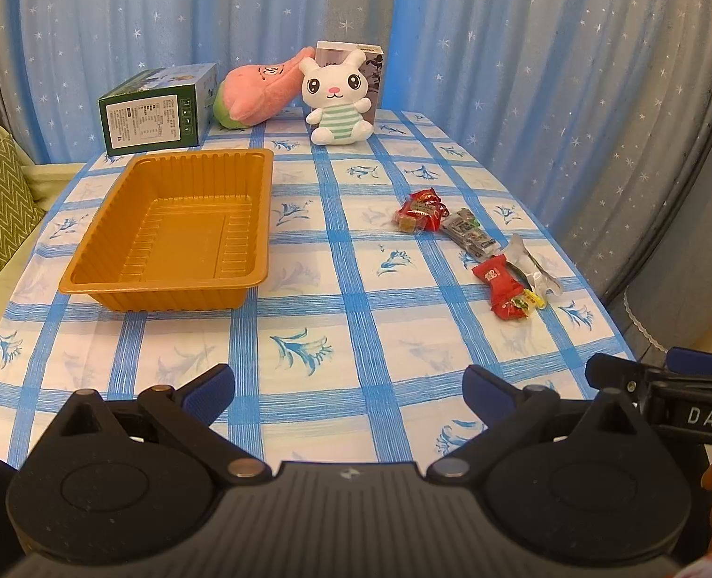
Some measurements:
Prompt: Taking 0.4 m as the threshold, is the spot at (64,275) beyond it from the camera? True or false?
Response: false

Prompt: Estimate depth: the spot at (142,504).
Response: Roughly 0.044 m.

Prompt: how far behind the spot at (585,422), depth-wise, is the spot at (351,121)?
Response: The spot at (351,121) is farther by 0.526 m.

Prompt: The spot at (197,81) or the spot at (121,29), farther from camera?
Response: The spot at (121,29) sits farther back.

Prompt: How far from the spot at (197,81) is the spot at (142,504)?
Response: 0.684 m

Prompt: Can you estimate how far the spot at (585,422) is from the spot at (121,29)?
Response: About 1.227 m, straight-line.

